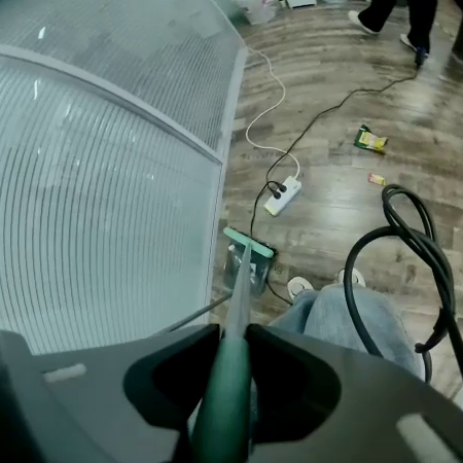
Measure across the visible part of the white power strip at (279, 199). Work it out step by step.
Real span ≈ 19.4 cm
Edge pixels: (269, 211), (296, 180)
Apparent span = √((296 - 269)² + (211 - 180)²) = 41 px
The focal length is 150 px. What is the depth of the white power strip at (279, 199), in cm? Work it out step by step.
Distance = focal length · real span / apparent span = 150 · 19.4 / 41 = 71.0 cm
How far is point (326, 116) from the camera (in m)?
0.576
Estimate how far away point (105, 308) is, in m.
0.449
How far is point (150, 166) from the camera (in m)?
0.527
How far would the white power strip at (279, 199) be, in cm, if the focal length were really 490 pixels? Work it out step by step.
Distance = focal length · real span / apparent span = 490 · 19.4 / 41 = 231.9 cm
